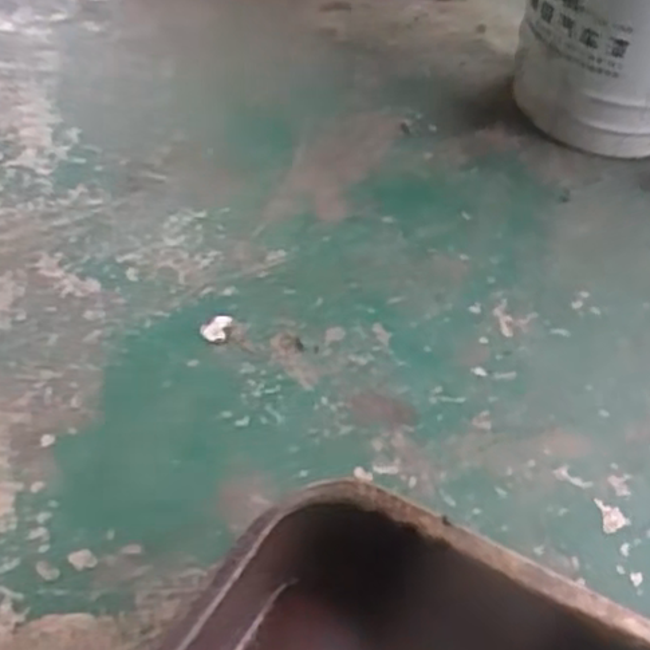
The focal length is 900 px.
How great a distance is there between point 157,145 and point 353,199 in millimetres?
241

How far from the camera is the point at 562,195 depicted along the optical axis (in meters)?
1.04

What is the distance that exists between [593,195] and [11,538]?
27.89 inches

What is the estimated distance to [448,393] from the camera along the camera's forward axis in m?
0.84

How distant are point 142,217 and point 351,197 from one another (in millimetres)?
225

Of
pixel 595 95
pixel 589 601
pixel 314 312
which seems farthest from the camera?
pixel 595 95

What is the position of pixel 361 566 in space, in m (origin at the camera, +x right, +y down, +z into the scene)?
(0.028, 0.174, 0.659)

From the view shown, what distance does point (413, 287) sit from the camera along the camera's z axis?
0.94 m

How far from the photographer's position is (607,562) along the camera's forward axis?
28.66 inches

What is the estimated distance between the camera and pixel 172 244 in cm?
98.5

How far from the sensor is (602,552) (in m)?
0.73

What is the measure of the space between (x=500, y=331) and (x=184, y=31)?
0.68 m

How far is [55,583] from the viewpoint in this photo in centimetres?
73.3

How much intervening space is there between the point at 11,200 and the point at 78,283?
0.502 ft

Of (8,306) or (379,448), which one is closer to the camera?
(379,448)

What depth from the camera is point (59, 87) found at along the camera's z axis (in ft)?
3.78

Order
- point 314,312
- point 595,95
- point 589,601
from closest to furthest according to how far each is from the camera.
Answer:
point 589,601, point 314,312, point 595,95

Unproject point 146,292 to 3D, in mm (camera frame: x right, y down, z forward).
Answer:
(-173, -32, 942)

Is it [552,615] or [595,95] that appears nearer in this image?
[552,615]

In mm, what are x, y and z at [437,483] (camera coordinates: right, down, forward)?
(99, 137, 781)

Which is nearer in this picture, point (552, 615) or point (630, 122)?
point (552, 615)

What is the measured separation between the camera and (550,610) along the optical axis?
612 millimetres

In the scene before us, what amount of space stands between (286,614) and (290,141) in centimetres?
59.1
